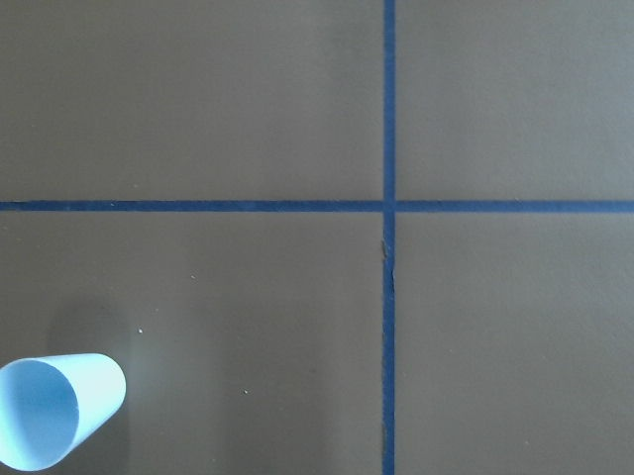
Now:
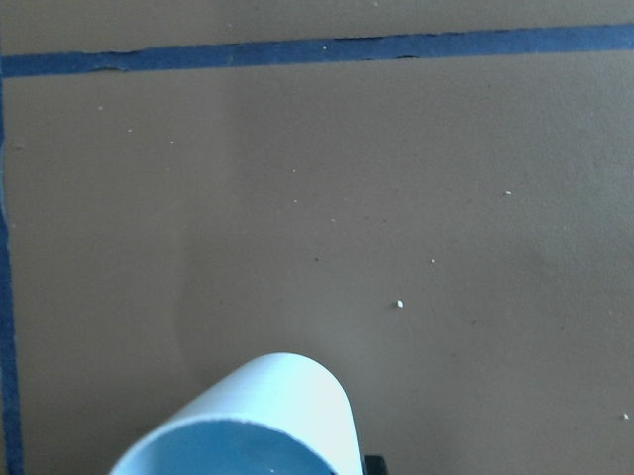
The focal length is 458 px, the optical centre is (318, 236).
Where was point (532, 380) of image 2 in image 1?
[203, 372]
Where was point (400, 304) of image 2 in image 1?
[140, 331]
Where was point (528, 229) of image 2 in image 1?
[201, 294]
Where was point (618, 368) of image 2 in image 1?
[243, 366]
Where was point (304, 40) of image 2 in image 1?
[103, 200]
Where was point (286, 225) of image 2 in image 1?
[89, 289]
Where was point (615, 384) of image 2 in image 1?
[242, 375]
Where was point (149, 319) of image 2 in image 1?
[18, 336]
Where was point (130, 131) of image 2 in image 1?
[18, 240]
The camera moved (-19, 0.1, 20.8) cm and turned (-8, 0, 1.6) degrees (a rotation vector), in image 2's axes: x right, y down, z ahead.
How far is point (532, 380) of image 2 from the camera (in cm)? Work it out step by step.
Match in image 1: (203, 372)
Lens distortion: small
Corrected for the turn = (203, 372) rotated by (8, 0, -1.6) degrees = (209, 308)
Disparity in x = 209 − 532 = -323 px
Pixels from centre = 209 − 318 = -109 px
Depth = (focal length × move right − pixels from centre × move ahead) / disparity = (458 × (-19) − (-109) × 20.8) / (-323) = (-8702 − (-2267.2)) / (-323) = -6434.8 / (-323) = 19.9 cm
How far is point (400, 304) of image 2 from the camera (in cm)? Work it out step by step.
Match in image 1: (140, 331)
Lens distortion: small
Corrected for the turn = (140, 331) rotated by (8, 0, -1.6) degrees = (145, 271)
Disparity in x = 145 − 400 = -255 px
Pixels from centre = 145 − 318 = -173 px
Depth = (focal length × move right − pixels from centre × move ahead) / disparity = (458 × (-19) − (-173) × 20.8) / (-255) = (-8702 − (-3598.4)) / (-255) = -5103.6 / (-255) = 20.0 cm
